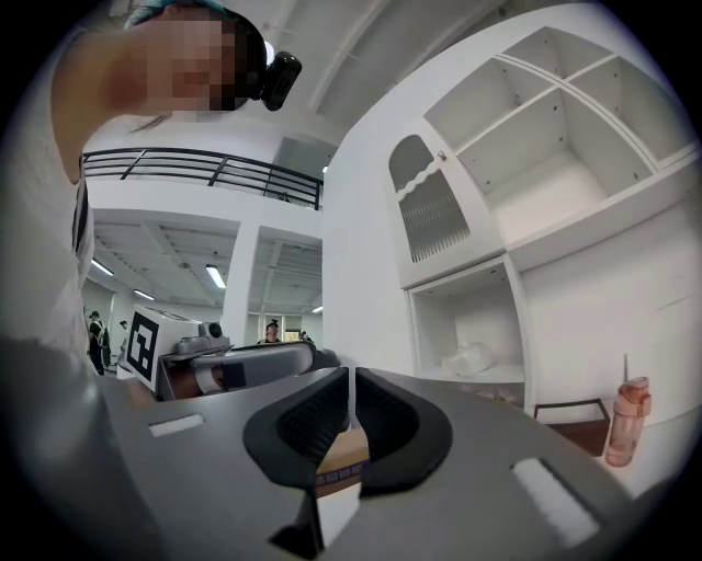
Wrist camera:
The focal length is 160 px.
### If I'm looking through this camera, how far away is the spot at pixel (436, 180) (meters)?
0.42 m

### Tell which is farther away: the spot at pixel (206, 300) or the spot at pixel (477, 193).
The spot at pixel (206, 300)

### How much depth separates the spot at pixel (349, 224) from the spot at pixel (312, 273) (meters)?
1.84 m

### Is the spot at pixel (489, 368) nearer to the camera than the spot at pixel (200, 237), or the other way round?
The spot at pixel (489, 368)

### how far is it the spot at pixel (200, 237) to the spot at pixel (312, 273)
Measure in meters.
2.12 m

